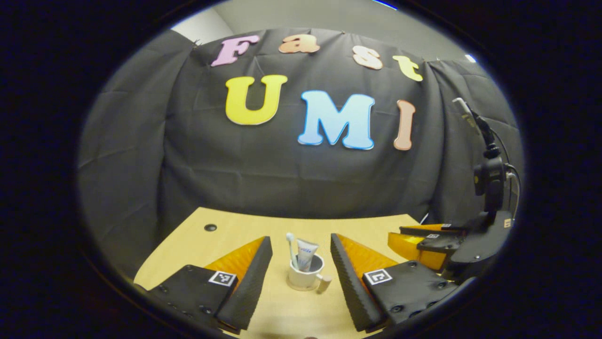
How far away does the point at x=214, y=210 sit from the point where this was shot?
I'd say 74.8cm.
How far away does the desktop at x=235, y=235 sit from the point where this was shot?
I'd say 57.4cm.
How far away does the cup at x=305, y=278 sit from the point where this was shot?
I'd say 30.4cm.
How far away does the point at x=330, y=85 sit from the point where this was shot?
I'd say 82.4cm.
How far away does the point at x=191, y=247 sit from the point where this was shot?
I'd say 40.5cm.
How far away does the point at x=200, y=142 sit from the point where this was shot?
I'd say 84.7cm.
